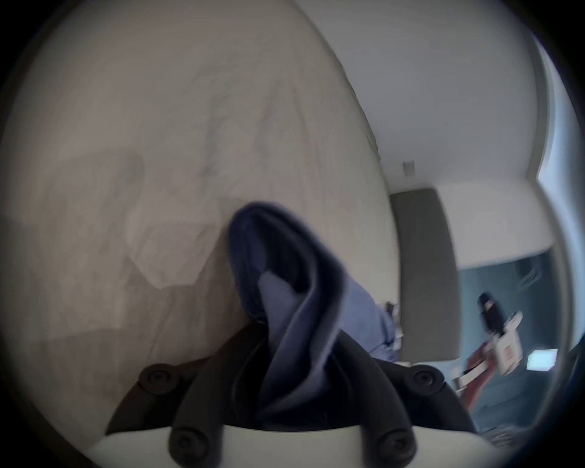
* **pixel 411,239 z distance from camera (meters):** 1.2
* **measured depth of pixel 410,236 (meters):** 1.2
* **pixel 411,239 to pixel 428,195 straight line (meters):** 0.5
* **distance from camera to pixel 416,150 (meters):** 1.1
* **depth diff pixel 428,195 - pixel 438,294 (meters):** 0.4
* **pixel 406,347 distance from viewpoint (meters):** 0.8
